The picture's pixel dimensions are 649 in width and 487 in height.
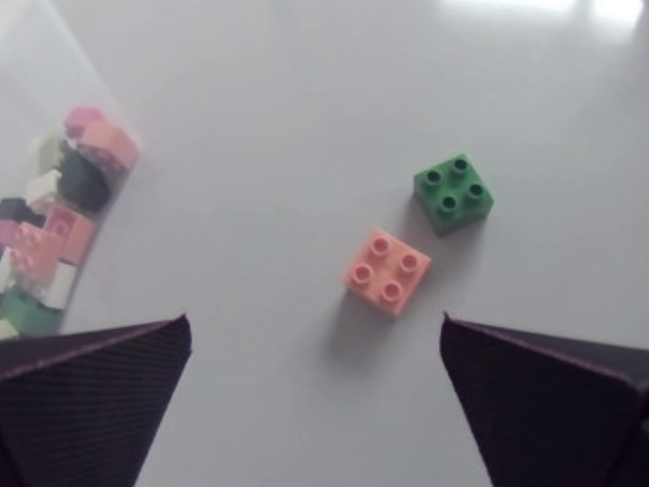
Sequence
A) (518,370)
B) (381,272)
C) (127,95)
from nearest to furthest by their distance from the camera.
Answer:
(518,370) → (381,272) → (127,95)

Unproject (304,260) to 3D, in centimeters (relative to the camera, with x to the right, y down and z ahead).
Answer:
(-1.1, 0.9, 21.8)

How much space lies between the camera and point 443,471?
16.8 cm

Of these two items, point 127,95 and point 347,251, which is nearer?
point 347,251

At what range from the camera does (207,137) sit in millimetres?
260

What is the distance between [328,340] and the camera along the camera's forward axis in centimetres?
20.1

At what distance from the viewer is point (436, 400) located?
0.593ft

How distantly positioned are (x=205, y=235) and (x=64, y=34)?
0.485ft

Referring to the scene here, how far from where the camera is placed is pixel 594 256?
0.19m

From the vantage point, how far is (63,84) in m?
0.18

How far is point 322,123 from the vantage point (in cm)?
24.6

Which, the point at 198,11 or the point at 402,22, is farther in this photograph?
the point at 198,11

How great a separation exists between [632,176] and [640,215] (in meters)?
0.03

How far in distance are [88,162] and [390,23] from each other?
0.774 ft

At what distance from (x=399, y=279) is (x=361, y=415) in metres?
0.07

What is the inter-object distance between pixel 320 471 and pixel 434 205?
14.5cm

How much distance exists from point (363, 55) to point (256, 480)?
27.4cm

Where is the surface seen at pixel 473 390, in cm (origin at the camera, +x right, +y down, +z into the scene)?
(3.6, 3.6, 8.8)

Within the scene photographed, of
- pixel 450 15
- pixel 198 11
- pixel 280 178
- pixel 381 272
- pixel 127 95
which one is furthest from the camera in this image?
pixel 198 11

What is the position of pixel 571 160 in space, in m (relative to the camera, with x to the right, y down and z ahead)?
(0.149, -0.048, 0.207)

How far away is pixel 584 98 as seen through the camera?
21.8cm

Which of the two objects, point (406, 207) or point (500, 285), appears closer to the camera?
point (500, 285)

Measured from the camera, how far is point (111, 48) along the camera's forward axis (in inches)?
13.08
